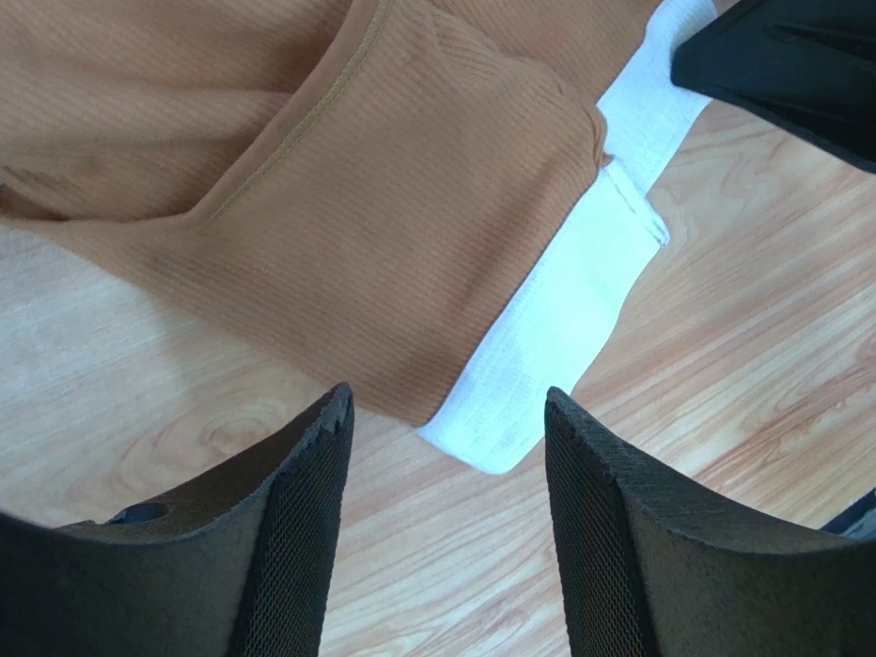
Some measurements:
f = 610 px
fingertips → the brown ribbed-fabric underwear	0.071 metres
